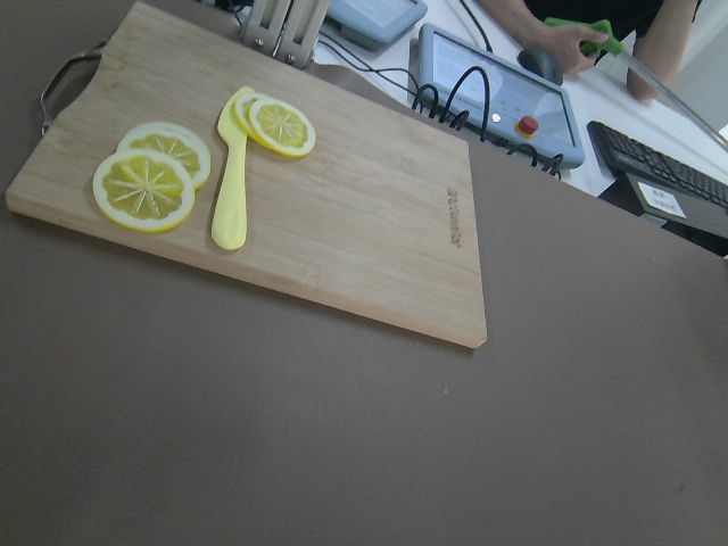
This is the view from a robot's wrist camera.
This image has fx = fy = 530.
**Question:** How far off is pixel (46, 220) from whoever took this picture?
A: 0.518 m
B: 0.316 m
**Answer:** B

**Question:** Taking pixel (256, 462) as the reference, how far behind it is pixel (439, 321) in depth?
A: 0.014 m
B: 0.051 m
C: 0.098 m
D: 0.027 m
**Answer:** C

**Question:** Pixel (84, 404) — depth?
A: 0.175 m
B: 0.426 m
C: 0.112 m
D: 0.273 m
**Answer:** D

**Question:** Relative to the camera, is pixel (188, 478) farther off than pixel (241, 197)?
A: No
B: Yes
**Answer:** A

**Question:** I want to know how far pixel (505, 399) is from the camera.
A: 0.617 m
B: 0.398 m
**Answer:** B

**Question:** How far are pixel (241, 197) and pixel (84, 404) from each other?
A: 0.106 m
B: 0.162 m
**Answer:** B

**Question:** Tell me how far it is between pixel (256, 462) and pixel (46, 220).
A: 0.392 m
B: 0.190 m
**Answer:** B

